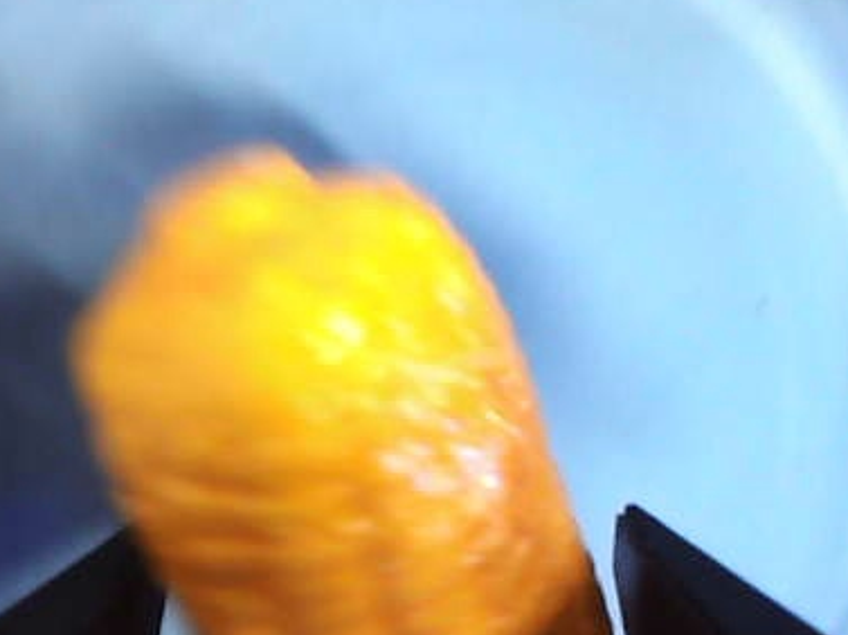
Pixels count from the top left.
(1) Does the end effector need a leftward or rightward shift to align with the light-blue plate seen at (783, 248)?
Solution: right
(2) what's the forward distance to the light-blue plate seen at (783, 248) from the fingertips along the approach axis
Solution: approximately 3.3 inches
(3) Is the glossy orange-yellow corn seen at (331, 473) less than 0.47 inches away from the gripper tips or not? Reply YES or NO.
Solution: NO
